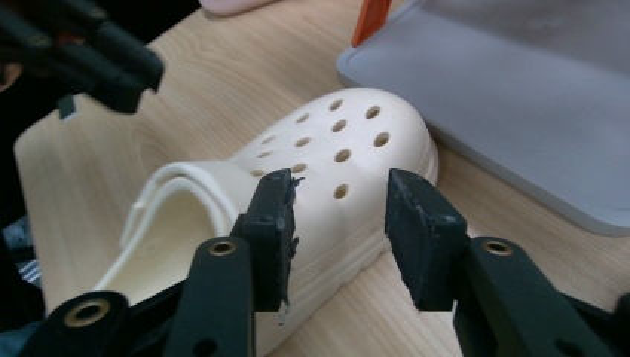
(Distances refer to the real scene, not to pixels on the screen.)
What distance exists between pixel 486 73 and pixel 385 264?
16.5 cm

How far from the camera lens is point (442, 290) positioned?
77mm

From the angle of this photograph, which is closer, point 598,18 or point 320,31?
point 598,18

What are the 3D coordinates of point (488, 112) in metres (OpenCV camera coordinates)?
(0.122, -0.046, 0.225)

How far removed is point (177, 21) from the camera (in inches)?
18.03

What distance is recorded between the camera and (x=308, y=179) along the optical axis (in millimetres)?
160

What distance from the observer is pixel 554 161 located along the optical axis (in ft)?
0.633

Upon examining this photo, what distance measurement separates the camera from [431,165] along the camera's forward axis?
0.192 meters

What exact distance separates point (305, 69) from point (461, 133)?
16.4cm

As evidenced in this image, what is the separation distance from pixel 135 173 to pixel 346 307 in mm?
232

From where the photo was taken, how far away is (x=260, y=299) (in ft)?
0.246

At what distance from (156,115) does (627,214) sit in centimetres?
38.2

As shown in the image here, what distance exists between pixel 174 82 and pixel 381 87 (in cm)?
23.8

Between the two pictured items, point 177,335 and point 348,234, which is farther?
point 348,234

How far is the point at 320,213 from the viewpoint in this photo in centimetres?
15.1

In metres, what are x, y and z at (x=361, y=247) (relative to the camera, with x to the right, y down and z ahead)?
(0.026, 0.038, 0.177)

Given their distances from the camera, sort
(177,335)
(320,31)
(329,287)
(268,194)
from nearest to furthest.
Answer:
1. (177,335)
2. (268,194)
3. (329,287)
4. (320,31)

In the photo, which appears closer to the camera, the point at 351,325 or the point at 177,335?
the point at 177,335

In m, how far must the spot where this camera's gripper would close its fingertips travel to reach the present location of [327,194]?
0.043

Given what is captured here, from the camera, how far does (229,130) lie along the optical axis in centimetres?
29.8

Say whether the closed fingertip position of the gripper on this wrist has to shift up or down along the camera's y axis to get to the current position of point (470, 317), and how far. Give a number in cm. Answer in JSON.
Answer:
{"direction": "down", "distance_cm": 2.3}

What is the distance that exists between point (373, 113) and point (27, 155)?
40.8 centimetres

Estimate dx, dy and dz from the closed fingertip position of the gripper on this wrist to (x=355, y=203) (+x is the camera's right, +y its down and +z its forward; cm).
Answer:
(1.2, 0.6, 4.6)

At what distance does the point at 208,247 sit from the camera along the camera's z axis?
0.228 ft

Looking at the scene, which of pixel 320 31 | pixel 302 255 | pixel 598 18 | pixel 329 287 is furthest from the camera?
pixel 320 31

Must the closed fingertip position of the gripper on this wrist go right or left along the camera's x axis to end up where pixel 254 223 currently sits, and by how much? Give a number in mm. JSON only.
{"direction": "left", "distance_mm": 22}

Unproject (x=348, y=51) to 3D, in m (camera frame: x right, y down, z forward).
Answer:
(0.031, -0.116, 0.296)
